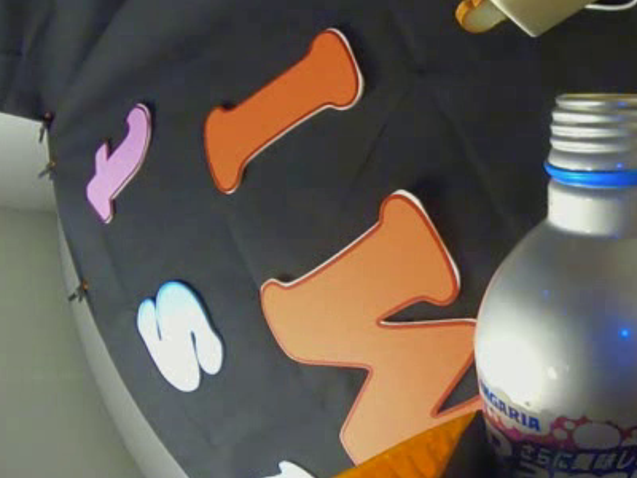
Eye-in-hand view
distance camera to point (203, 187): 954 mm
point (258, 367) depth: 789 mm
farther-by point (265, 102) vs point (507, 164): 282 mm
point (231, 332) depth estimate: 833 mm
